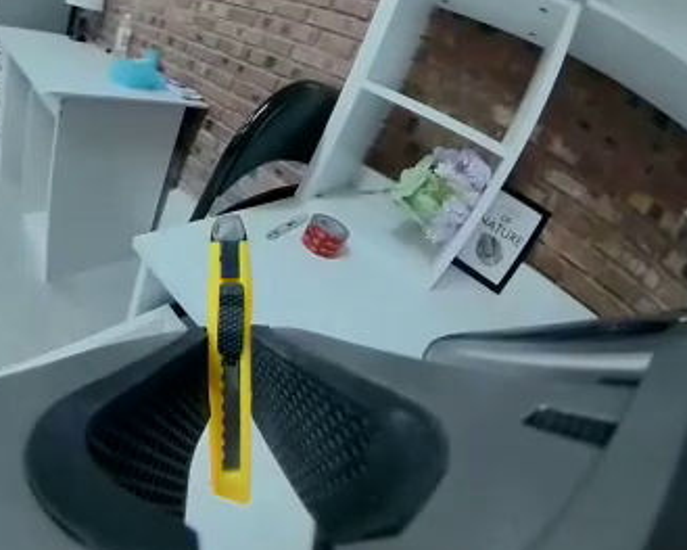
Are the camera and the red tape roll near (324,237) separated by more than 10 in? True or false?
True
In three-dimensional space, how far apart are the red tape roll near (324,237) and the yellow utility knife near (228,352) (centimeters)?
36.1 cm
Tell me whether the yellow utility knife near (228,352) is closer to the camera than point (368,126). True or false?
True
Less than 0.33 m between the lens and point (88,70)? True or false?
False
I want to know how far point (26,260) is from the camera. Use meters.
Somewhere near 0.803 m.
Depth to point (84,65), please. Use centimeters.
About 67.1 cm from the camera.
